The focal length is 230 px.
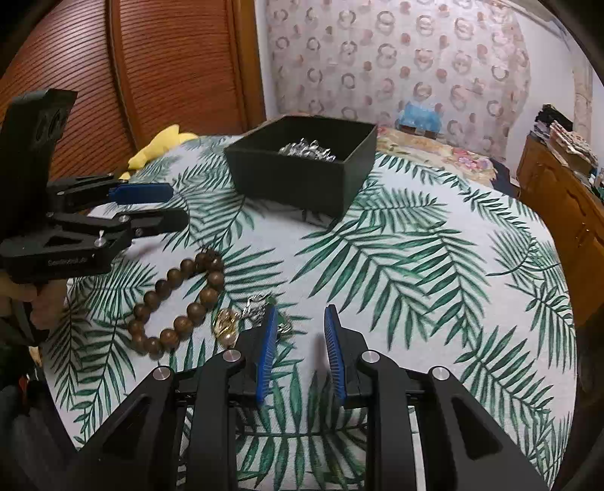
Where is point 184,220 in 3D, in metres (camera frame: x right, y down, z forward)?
(-0.082, -0.024, 0.148)

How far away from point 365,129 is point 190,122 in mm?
1056

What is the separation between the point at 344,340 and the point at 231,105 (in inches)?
56.02

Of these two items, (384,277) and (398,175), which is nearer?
(384,277)

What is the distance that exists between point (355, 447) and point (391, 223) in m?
0.178

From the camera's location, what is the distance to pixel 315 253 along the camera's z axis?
0.182m

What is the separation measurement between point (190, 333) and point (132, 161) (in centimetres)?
70.6

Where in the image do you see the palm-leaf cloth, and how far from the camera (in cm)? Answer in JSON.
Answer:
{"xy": [434, 264], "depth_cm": 16.4}

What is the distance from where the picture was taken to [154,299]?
15.1 centimetres

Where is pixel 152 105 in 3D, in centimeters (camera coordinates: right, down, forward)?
(-64.3, -64.9, 69.6)

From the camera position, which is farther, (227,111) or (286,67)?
(286,67)

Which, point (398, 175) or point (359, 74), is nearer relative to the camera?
point (398, 175)

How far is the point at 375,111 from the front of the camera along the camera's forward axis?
1667mm

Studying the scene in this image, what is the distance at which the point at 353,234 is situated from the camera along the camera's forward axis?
0.194 m

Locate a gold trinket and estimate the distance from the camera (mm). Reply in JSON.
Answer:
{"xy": [225, 322], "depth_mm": 141}

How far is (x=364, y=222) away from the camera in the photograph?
0.666ft

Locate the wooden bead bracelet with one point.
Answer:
[177,302]

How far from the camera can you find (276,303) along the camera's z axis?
0.155 m

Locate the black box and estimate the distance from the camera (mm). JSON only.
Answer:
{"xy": [302, 178], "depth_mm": 192}

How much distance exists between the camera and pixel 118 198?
148mm

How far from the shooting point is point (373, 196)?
0.751 ft
